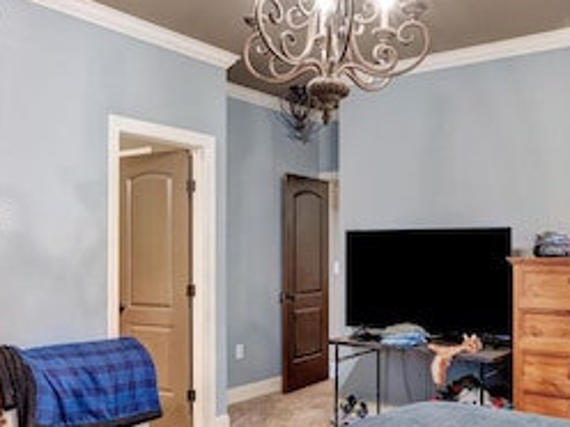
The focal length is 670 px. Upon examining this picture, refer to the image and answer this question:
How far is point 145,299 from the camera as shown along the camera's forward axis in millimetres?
4990

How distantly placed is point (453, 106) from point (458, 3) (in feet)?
3.44

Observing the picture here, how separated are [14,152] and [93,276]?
83 cm

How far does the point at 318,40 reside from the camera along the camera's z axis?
96.9 inches

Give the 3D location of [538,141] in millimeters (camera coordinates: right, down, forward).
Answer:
(1688, -473, 4350)

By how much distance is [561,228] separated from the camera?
4.23 meters

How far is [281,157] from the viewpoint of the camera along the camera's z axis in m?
6.14

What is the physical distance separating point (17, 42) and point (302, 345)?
3672mm

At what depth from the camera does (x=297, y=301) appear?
20.3ft

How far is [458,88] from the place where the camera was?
15.5ft

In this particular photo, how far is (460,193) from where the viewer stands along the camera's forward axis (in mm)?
4660

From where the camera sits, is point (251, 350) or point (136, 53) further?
point (251, 350)

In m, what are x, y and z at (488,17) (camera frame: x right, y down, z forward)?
(1.23, -1.18, 4.01)

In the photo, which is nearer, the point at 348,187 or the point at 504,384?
the point at 504,384

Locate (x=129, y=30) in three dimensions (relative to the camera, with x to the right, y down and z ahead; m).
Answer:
(-0.94, -1.11, 4.21)

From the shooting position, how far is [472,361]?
13.5ft

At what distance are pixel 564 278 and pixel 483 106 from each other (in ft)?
4.77

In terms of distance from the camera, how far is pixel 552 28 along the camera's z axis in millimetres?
4200

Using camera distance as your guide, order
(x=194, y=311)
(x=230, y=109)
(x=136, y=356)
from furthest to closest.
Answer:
1. (x=230, y=109)
2. (x=194, y=311)
3. (x=136, y=356)

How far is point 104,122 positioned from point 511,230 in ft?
8.74

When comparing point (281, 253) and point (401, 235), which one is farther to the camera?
point (281, 253)

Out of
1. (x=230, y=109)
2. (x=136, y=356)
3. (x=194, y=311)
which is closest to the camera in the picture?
(x=136, y=356)

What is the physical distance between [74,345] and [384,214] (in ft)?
8.07
